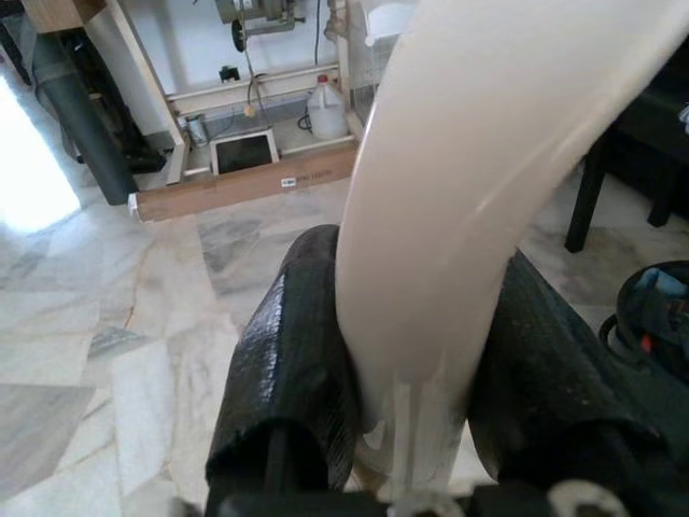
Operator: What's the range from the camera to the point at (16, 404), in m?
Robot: About 0.98 metres
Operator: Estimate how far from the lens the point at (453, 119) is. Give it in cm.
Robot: About 6 centimetres
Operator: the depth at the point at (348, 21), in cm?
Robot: About 153 centimetres
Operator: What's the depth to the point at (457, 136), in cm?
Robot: About 6 centimetres
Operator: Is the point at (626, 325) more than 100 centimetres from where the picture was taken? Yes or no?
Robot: No
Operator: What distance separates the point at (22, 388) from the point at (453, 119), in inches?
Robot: About 50 inches
